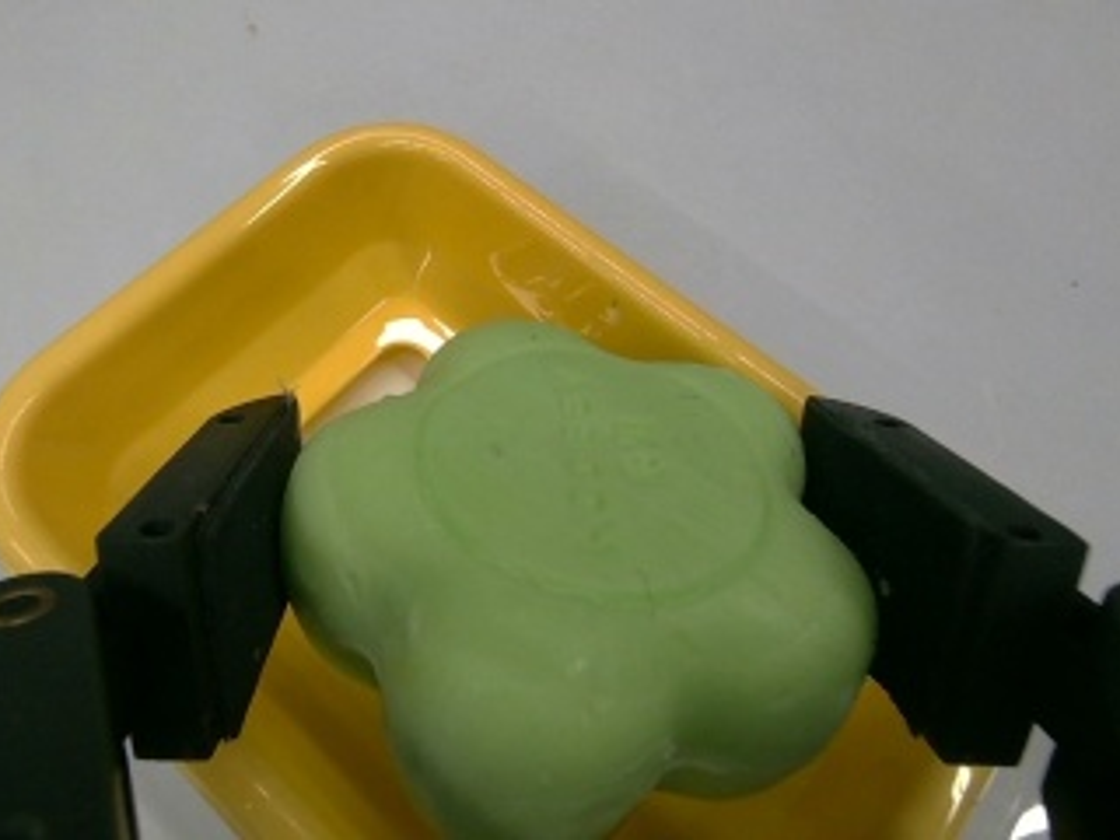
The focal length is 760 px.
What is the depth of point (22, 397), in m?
0.106
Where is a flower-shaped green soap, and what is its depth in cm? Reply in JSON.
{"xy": [582, 586], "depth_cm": 6.7}
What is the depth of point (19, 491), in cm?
10.2
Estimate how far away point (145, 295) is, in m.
0.113
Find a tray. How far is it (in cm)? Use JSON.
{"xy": [393, 243], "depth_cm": 13.9}
